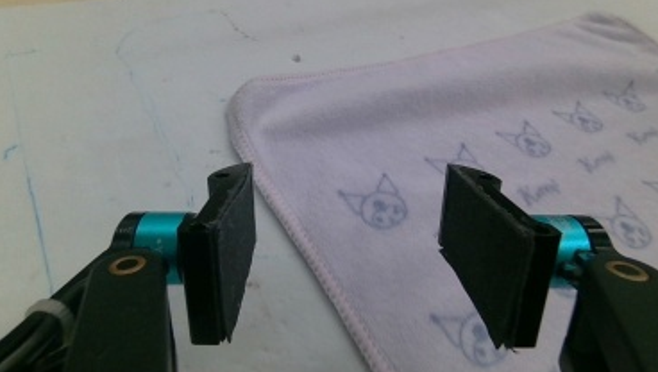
Query: the depth at the towel near (x=469, y=102)?
Result: about 23.7 cm
Query: For the point at (x=65, y=181) and the point at (x=25, y=281), whose distance to the camera is larger?
Result: the point at (x=65, y=181)
Query: So how far away from us is the point at (x=67, y=208) in this picture?
Result: about 14.3 cm
Query: What's the range from the camera to the point at (x=608, y=270)?
Result: about 6.7 cm
